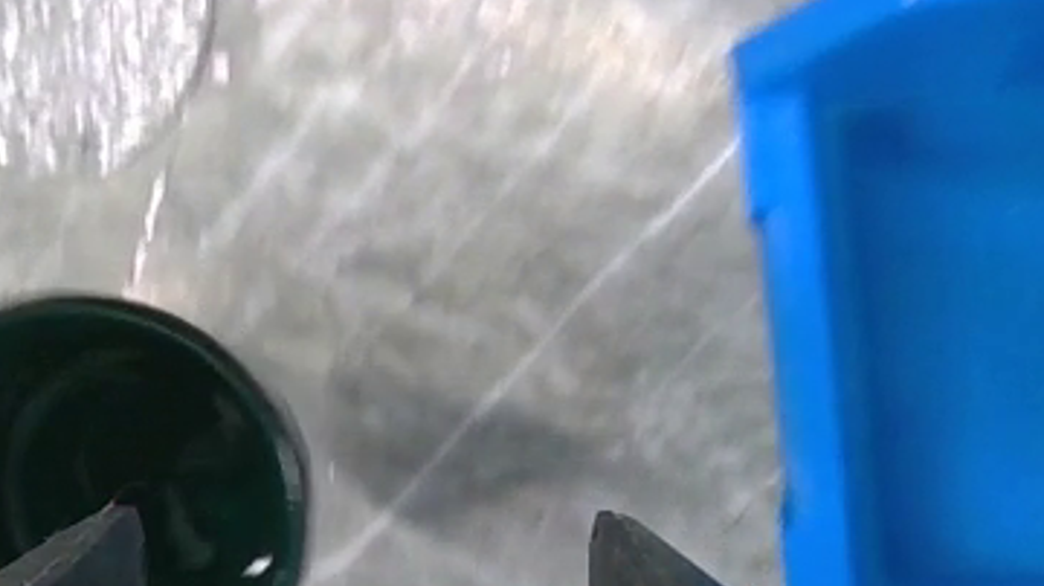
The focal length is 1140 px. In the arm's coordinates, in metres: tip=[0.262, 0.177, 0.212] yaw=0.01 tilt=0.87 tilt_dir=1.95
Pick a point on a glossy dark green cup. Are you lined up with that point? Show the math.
Glossy dark green cup: at (62, 410)
Where the gripper would land, going straight down: (662, 407)
Error right in the image ≈ -0.106 m
Error up in the image ≈ 0.006 m
Image right, in the arm's axes = (cos(yaw), sin(yaw)) = (cos(0.01), sin(0.01)) = (1.000, 0.010)
Image up, in the arm's axes = (-sin(yaw), cos(yaw)) = (-0.010, 1.000)
Move = error right * image right + error up * image up = -0.106 * (1.000, 0.010) + 0.006 * (-0.010, 1.000) = (-0.106, 0.005) m
Goal = tip + move = (0.262, 0.177) + (-0.106, 0.005) = (0.156, 0.182) m
Distance to move = sqrt((-0.106)^2 + 0.005^2) = 0.106 m
Lined up (within 0.02 m)? 0.106 >= 0.02, so no
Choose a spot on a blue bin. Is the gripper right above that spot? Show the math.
Blue bin: at (1028, 140)
Where the gripper would land, going straight down: (662, 407)
Error right in the image ≈ 0.092 m
Error up in the image ≈ 0.071 m
Image right, in the arm's axes = (cos(yaw), sin(yaw)) = (cos(0.01), sin(0.01)) = (1.000, 0.010)
Image up, in the arm's axes = (-sin(yaw), cos(yaw)) = (-0.010, 1.000)
Move = error right * image right + error up * image up = 0.092 * (1.000, 0.010) + 0.071 * (-0.010, 1.000) = (0.091, 0.072) m
Goal = tip + move = (0.262, 0.177) + (0.091, 0.072) = (0.353, 0.249) m
Distance to move = sqrt(0.091^2 + 0.072^2) = 0.116 m
Lined up (within 0.02 m)? 0.116 >= 0.02, so no
